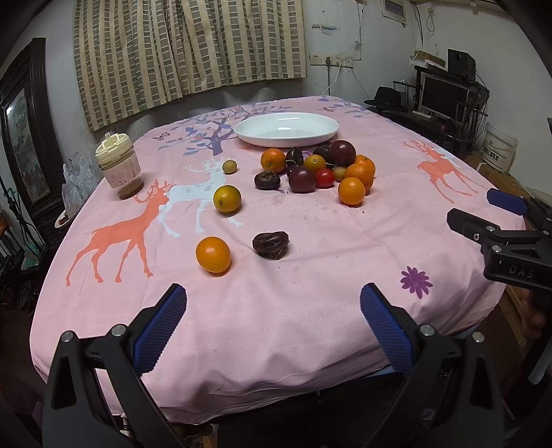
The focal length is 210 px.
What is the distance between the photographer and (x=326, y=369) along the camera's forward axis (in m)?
0.134

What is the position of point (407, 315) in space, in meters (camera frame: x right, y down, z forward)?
(0.058, 0.039, 0.073)

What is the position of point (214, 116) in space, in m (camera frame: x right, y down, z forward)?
(-0.230, -0.437, 0.735)

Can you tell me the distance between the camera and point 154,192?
13.69 inches

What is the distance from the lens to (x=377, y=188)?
296 millimetres

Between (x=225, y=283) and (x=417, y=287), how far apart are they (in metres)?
0.181

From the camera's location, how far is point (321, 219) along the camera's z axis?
0.259 meters

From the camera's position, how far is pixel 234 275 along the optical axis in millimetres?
198

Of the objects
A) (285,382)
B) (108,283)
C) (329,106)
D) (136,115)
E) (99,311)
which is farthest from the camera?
(136,115)

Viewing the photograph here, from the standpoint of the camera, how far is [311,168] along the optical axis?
31.4 cm

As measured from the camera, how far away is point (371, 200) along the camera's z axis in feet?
0.894

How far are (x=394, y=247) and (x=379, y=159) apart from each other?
257 mm

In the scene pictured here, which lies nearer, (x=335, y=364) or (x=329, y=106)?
(x=335, y=364)

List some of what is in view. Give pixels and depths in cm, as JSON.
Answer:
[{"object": "empty white plate", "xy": [286, 129], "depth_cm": 52.5}, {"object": "lidded jar", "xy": [119, 165], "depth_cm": 30.7}, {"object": "wrinkled dark fruit", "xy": [271, 244], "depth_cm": 20.9}, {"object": "small pale fruit", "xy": [228, 166], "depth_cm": 36.3}, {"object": "yellow-green citrus", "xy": [227, 199], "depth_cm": 26.4}]

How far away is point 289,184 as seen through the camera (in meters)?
0.298

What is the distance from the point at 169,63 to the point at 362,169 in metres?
1.148

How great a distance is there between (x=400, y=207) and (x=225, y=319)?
25.7 centimetres

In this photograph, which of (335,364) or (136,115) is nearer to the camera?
(335,364)
